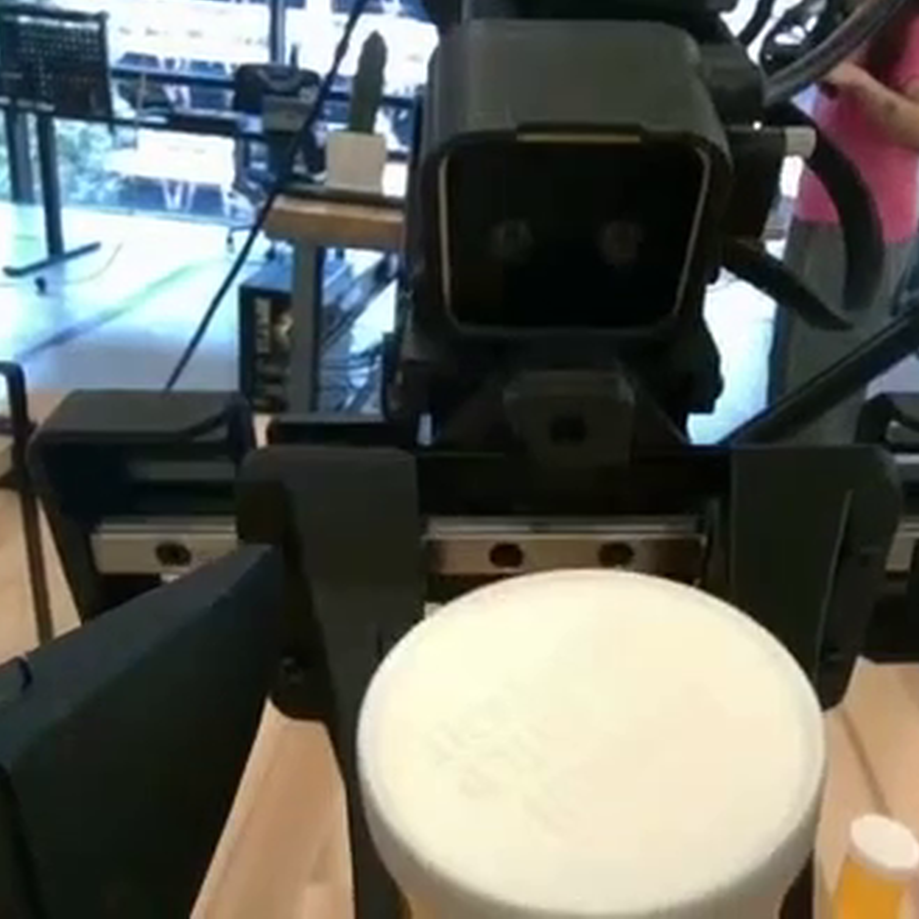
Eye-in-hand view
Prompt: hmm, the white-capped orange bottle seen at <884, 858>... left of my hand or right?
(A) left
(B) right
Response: B

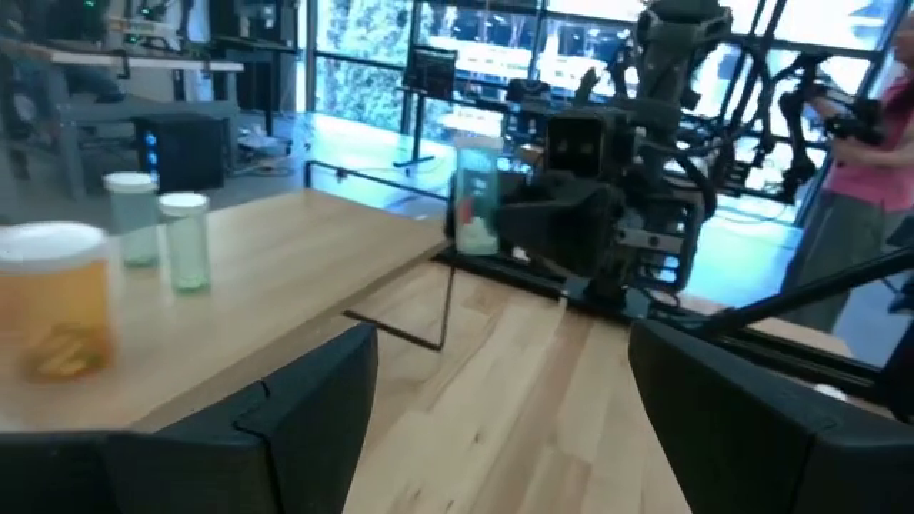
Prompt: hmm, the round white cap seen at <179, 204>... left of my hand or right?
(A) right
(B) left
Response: B

